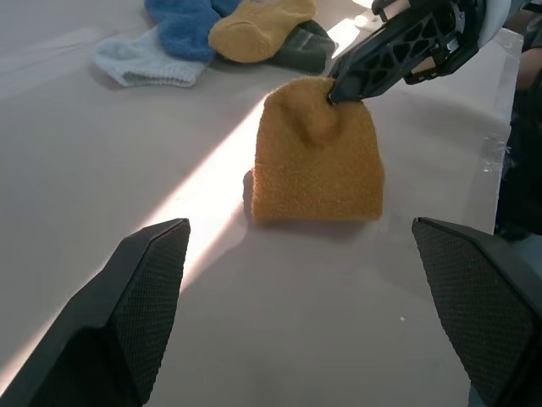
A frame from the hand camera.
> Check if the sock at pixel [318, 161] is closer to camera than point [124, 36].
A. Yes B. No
A
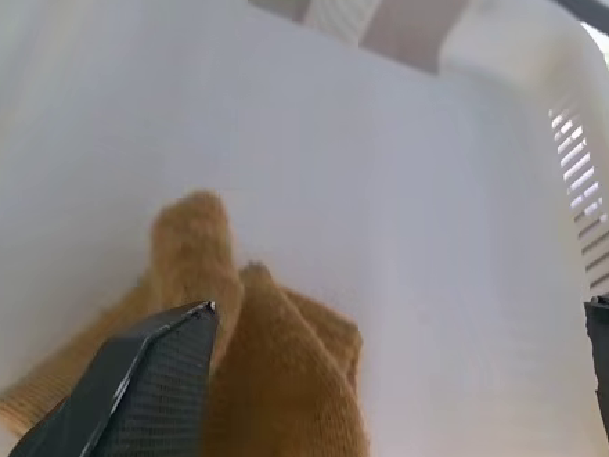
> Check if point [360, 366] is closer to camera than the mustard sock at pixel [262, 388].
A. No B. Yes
A
